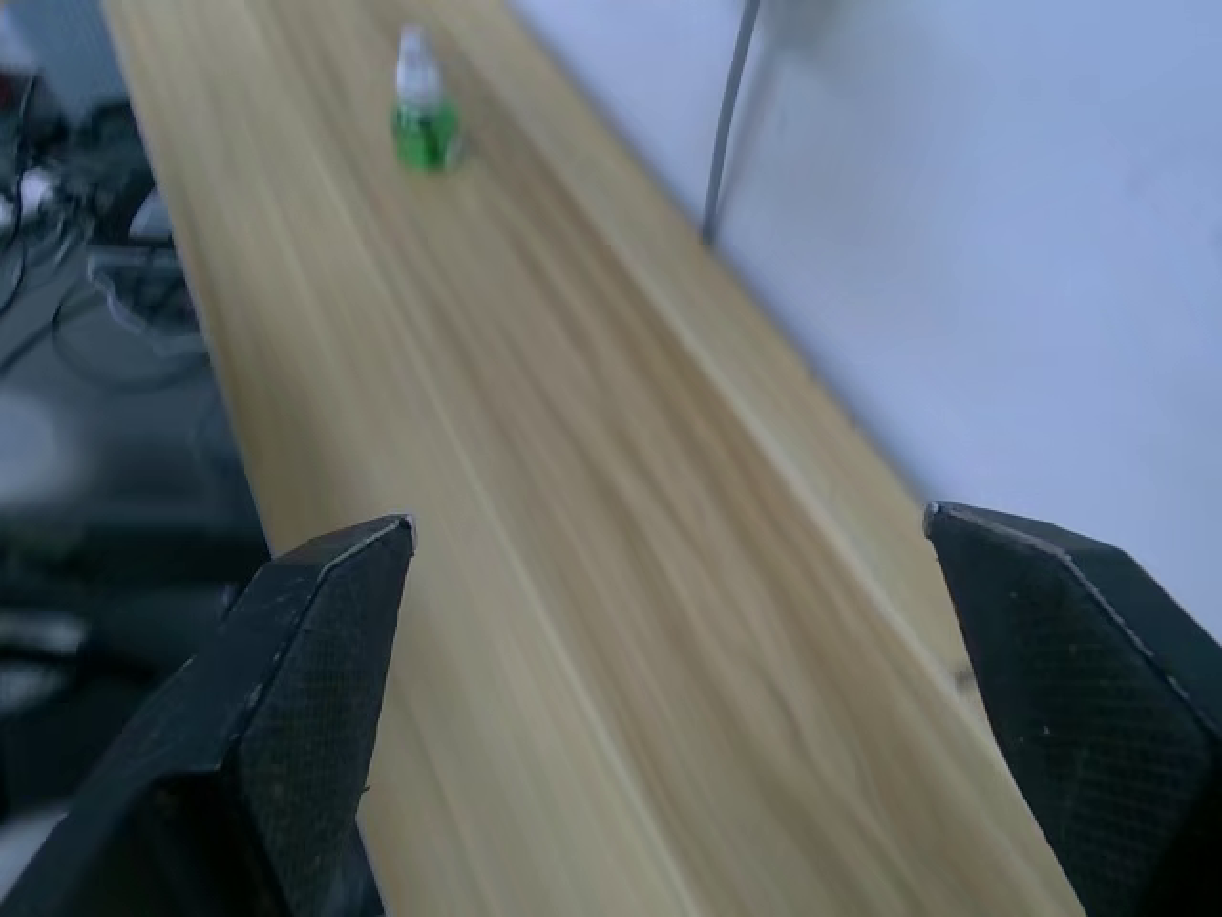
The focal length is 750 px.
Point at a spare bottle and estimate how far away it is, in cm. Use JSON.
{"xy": [422, 117], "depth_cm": 50.5}
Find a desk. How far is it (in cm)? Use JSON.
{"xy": [631, 631], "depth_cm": 35.9}
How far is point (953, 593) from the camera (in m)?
0.098
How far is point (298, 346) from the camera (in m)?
0.441
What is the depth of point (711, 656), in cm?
35.5
